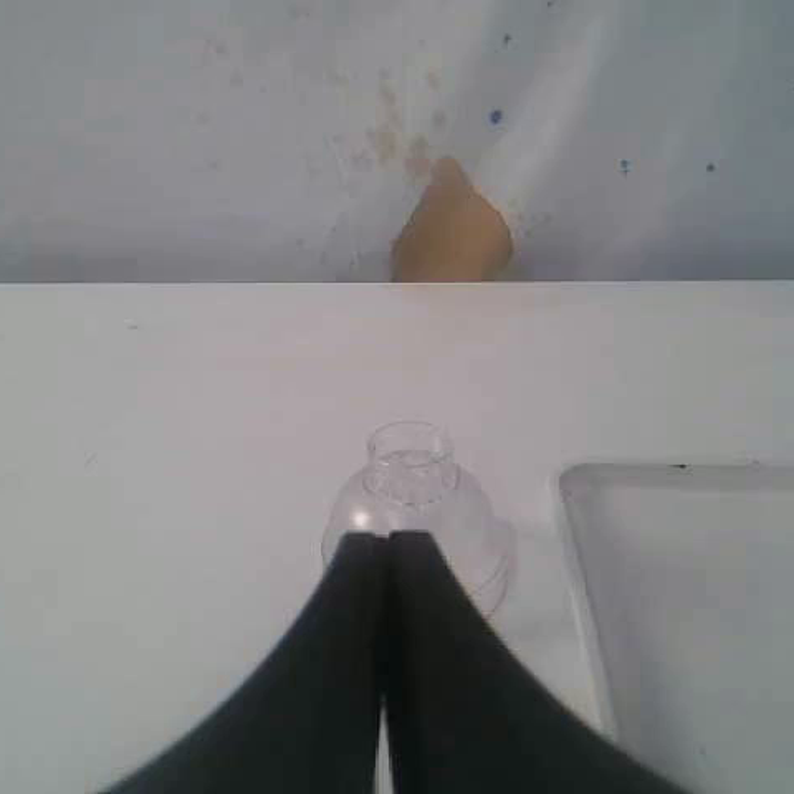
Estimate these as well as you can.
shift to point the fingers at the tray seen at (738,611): Right by 16 centimetres; down by 17 centimetres.
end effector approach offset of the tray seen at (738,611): 21 centimetres.
